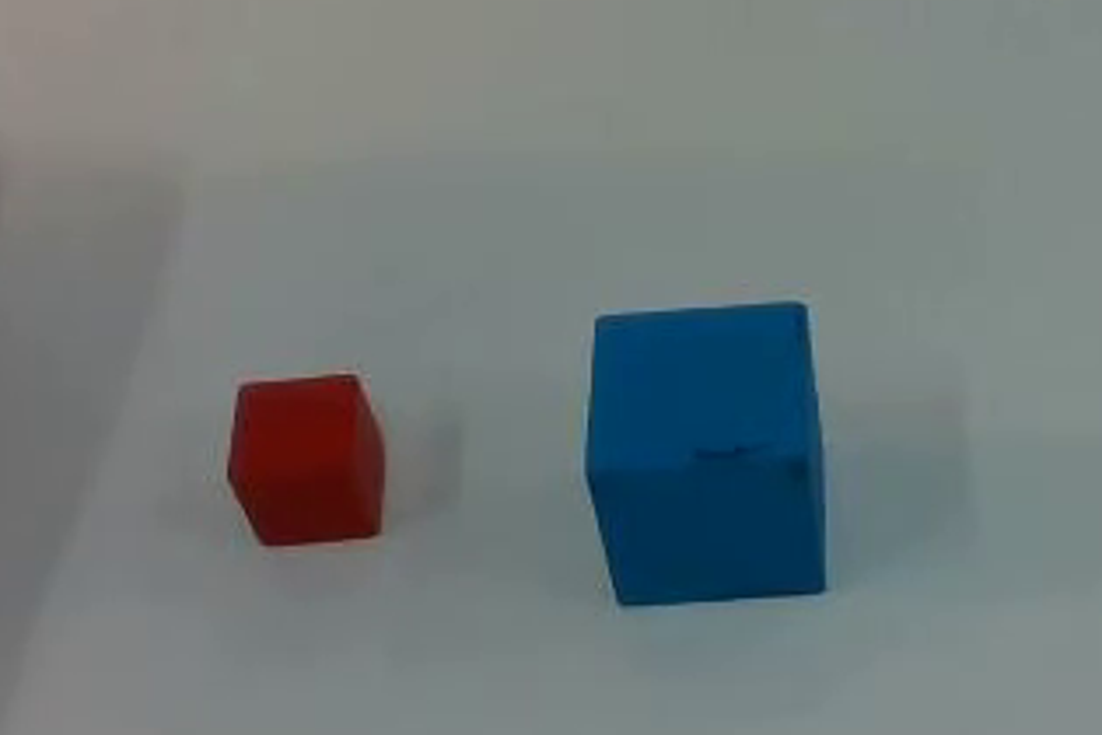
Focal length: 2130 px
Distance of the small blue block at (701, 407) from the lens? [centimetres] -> 47.2 centimetres
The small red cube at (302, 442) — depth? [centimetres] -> 50.4 centimetres
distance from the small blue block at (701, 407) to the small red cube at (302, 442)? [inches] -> 4.0 inches
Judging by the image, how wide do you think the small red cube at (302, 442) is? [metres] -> 0.036 metres
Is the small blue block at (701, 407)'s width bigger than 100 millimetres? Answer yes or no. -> no
